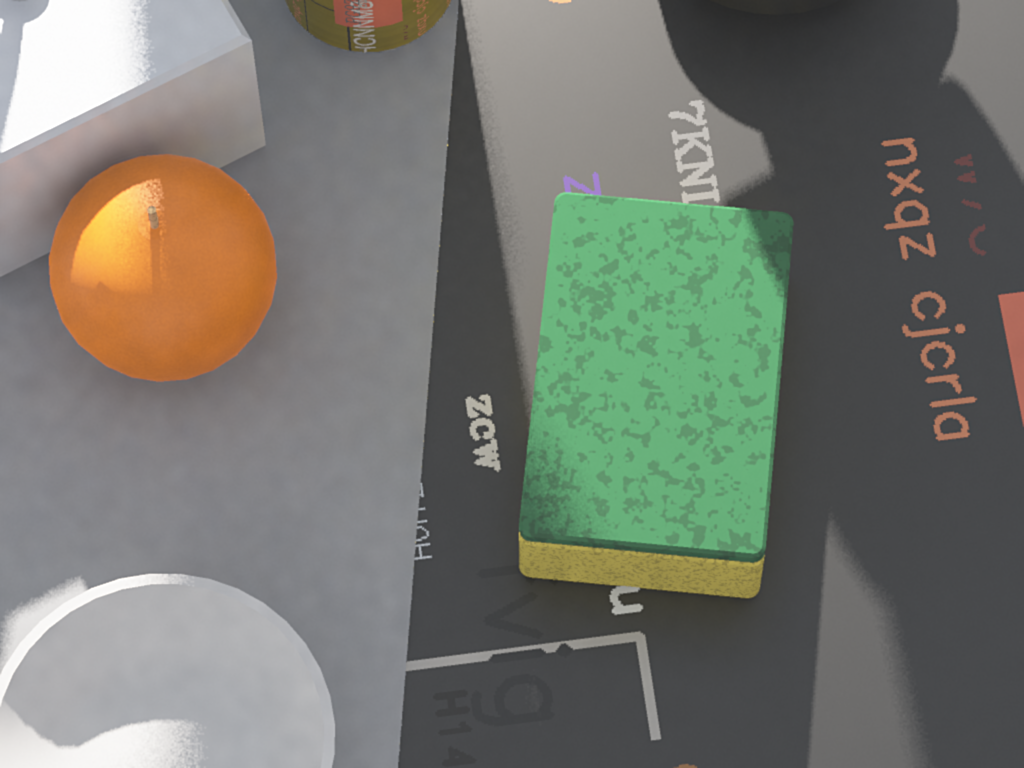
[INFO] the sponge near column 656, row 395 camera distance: 46.9 inches.
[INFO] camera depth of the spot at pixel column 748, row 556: 46.2 inches.
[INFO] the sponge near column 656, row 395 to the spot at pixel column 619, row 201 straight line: 2.4 inches.
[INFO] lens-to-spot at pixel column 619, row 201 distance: 47.8 inches.
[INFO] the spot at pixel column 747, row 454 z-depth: 46.6 inches.
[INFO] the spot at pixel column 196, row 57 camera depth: 46.8 inches.
